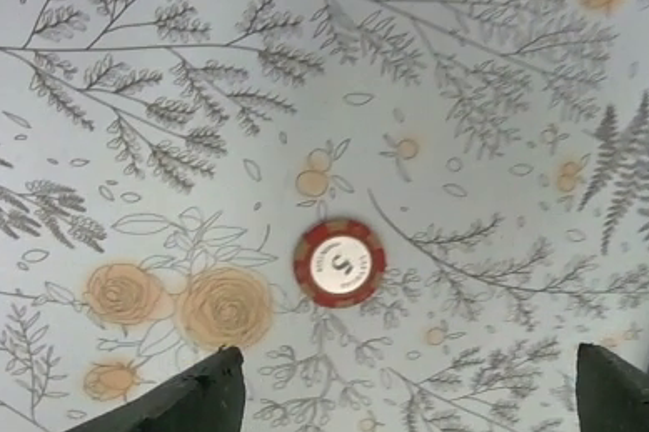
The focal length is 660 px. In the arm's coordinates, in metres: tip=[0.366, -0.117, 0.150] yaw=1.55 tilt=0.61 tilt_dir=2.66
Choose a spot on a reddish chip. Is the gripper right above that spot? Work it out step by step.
Reddish chip: pixel (337, 259)
Where the gripper would land: (313, 230)
Error right in the picture ≈ 0.009 m
Error up in the picture ≈ -0.014 m
Picture right, in the arm's axes = (cos(yaw), sin(yaw)) = (cos(1.55), sin(1.55)) = (0.021, 1.000)
Picture up, in the arm's axes = (-sin(yaw), cos(yaw)) = (-1.000, 0.021)
Move = error right * picture right + error up * picture up = 0.009 * (0.021, 1.000) + (-0.014) * (-1.000, 0.021) = (0.014, 0.009) m
New position = tip + move = (0.366, -0.117) + (0.014, 0.009) = (0.380, -0.108) m
Distance to move = sqrt(0.014^2 + 0.009^2) = 0.017 m
Lined up (within 0.02 m)? 0.017 < 0.02, so yes
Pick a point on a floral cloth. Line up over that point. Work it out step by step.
Floral cloth: pixel (142, 79)
Where the gripper would land: (313, 230)
Error right in the picture ≈ -0.059 m
Error up in the picture ≈ 0.061 m
Picture right, in the arm's axes = (cos(yaw), sin(yaw)) = (cos(1.55), sin(1.55)) = (0.021, 1.000)
Picture up, in the arm's axes = (-sin(yaw), cos(yaw)) = (-1.000, 0.021)
Move = error right * picture right + error up * picture up = -0.059 * (0.021, 1.000) + 0.061 * (-1.000, 0.021) = (-0.062, -0.058) m
New position = tip + move = (0.366, -0.117) + (-0.062, -0.058) = (0.304, -0.175) m
Distance to move = sqrt((-0.062)^2 + (-0.058)^2) = 0.085 m
Already lined up (within 0.02 m)? 0.085 >= 0.02, so no
